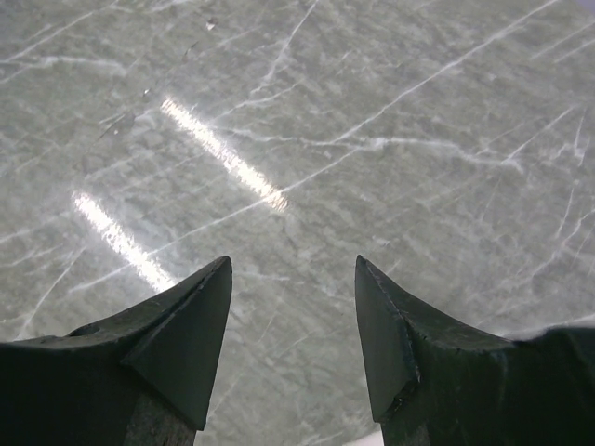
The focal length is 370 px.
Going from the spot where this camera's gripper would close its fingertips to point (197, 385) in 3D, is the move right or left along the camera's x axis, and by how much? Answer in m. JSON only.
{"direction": "left", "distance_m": 0.025}

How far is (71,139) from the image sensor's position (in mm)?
395

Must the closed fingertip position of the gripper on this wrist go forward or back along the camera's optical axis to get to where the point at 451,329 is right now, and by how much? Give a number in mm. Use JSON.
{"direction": "back", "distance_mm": 71}

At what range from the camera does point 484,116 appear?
0.385 m

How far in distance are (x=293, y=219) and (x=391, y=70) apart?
0.644 feet

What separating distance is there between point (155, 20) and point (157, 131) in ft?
0.444

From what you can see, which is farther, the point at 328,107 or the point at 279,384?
the point at 328,107

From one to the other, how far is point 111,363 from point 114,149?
38.7 cm

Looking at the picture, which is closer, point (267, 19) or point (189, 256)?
point (189, 256)

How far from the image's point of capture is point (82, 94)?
0.403m

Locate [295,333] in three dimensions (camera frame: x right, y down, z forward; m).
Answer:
(-0.009, 0.109, 0.356)

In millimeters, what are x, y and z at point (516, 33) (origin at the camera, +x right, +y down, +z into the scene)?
(234, -206, 399)

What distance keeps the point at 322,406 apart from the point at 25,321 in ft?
1.011

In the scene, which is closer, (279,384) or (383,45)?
(279,384)

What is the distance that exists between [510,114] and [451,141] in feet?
0.234

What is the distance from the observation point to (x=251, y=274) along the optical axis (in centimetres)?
36.6

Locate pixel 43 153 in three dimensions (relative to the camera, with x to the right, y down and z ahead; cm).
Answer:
(-28.4, -7.3, 39.3)

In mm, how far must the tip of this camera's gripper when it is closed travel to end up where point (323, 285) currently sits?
219

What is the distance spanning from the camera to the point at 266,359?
0.353m

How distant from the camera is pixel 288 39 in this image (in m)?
0.406

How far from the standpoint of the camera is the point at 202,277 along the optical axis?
0.392ft

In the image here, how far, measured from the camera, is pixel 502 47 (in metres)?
0.397

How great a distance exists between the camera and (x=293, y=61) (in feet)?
1.319

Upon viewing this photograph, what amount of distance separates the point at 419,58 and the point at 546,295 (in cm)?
27.8

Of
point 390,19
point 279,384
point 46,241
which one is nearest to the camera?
point 279,384

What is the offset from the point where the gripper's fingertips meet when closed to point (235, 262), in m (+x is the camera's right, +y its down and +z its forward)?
(-0.064, 0.023, 0.219)

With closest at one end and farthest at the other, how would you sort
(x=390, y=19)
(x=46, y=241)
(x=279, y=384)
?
(x=279, y=384)
(x=46, y=241)
(x=390, y=19)
